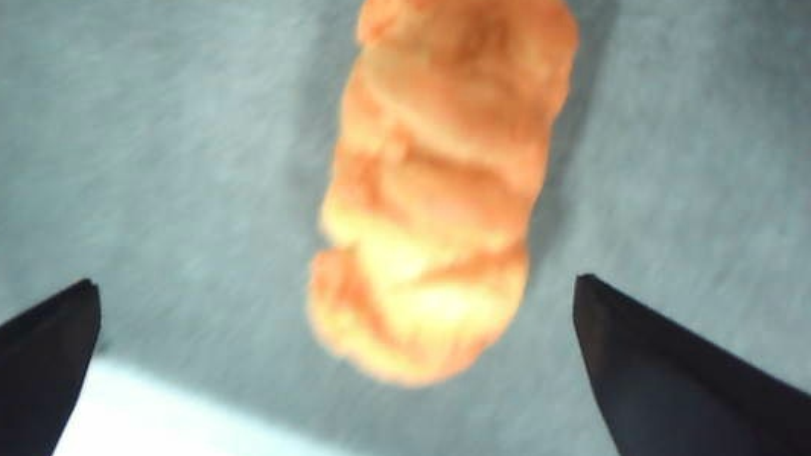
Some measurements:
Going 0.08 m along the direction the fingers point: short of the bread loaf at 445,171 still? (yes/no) no
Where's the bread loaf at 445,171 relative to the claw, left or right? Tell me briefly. Right for the bread loaf at 445,171.
